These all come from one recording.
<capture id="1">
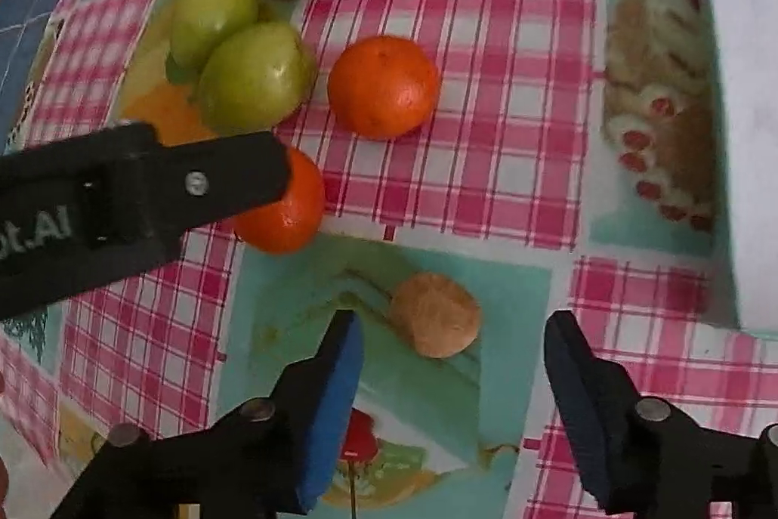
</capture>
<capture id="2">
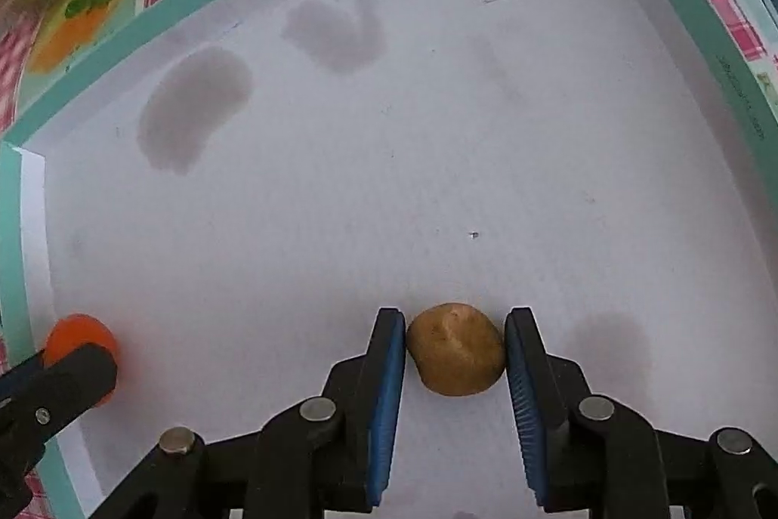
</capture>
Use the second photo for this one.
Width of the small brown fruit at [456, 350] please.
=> 0.023 meters or so.
